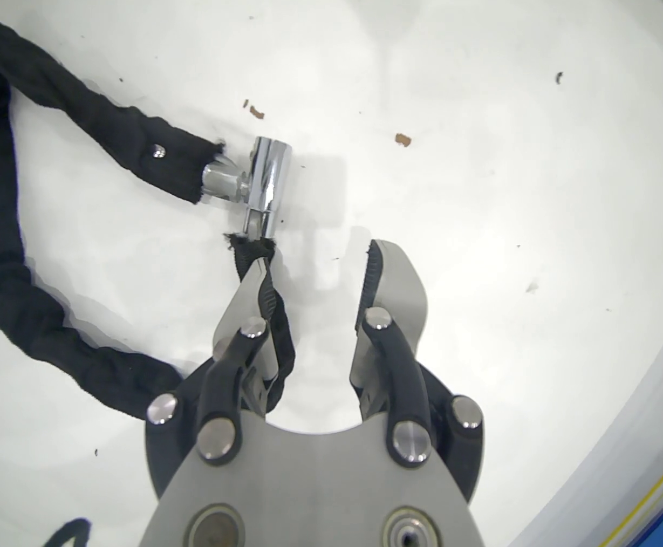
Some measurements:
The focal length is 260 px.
- How far is the chrome lock at (x=268, y=182) located from pixel (x=518, y=497)? (in meters) Just the number.
= 0.376
- In the actual world, pixel (x=501, y=122) is how far from the tabletop at (x=473, y=203)? (in meters) Just the number.
= 0.048
- Tell me the distance between the camera and pixel (x=518, y=497). (in meters) Just the number.
= 0.255
- Who's farther from the camera here, the tabletop at (x=473, y=203) or the chrome lock at (x=268, y=182)?
= tabletop
- Please report the distance between the lens and pixel (x=278, y=248). (in meters) Just the number.
= 0.150
- Length of the straight line joining pixel (x=344, y=377) and pixel (x=278, y=248)? (in meters) Just the number.
= 0.101
